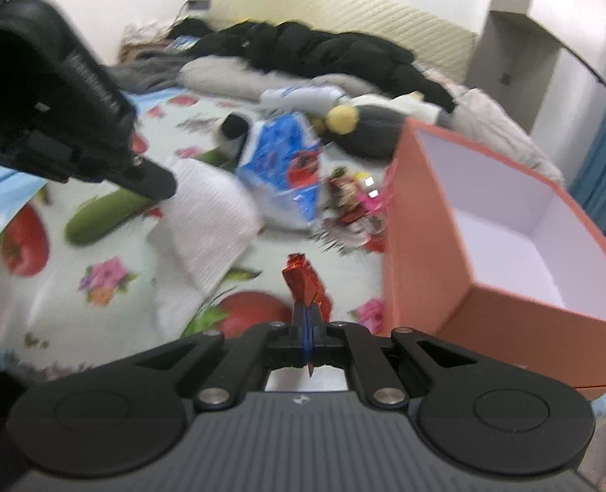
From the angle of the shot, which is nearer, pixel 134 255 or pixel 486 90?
pixel 134 255

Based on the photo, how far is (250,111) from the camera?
1.984 ft

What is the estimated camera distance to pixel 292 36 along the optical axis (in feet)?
2.164

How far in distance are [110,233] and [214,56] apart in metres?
0.780

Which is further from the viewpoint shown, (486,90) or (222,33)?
(486,90)

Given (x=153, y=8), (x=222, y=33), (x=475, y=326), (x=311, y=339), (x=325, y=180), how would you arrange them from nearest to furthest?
1. (x=311, y=339)
2. (x=475, y=326)
3. (x=325, y=180)
4. (x=222, y=33)
5. (x=153, y=8)

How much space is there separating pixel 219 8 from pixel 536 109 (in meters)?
2.218

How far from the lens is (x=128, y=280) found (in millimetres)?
236

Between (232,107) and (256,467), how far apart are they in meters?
0.679

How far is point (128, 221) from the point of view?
0.950 ft

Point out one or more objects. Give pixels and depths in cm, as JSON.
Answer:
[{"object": "bed", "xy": [108, 312], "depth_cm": 20.7}]

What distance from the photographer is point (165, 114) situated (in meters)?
0.505

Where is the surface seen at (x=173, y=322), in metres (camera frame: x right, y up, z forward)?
(-0.102, -0.061, 0.215)

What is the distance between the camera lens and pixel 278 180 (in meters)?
0.301

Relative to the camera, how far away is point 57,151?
4.77 inches

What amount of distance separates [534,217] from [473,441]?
1.782 ft

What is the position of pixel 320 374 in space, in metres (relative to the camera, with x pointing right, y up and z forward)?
(0.013, -0.096, 0.209)

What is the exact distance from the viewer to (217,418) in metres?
0.049
